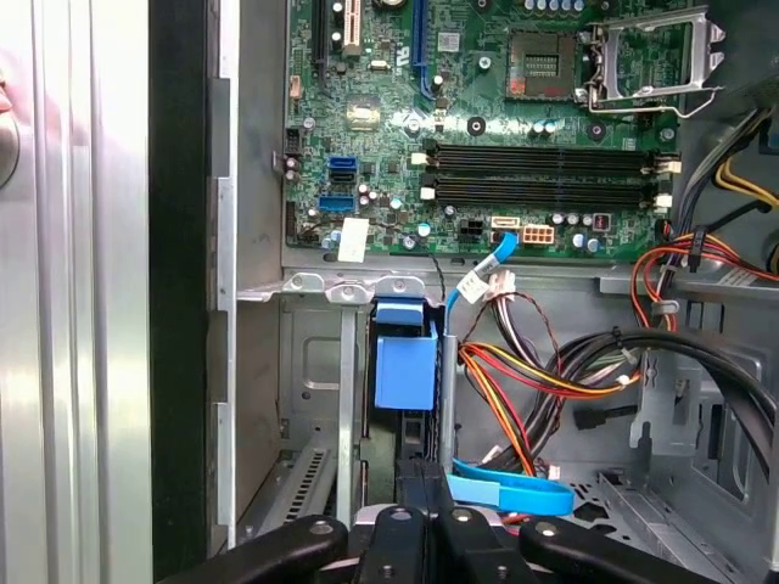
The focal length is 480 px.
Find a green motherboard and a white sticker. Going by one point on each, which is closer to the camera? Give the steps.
Green motherboard: at (442, 127), depth ≈ 29.9 cm
White sticker: at (356, 228), depth ≈ 25.0 cm
Compare the depths: 25.0 < 29.9
Closer: white sticker
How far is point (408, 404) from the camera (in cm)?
17.3
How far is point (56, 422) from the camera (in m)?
0.34
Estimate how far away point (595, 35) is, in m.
0.29
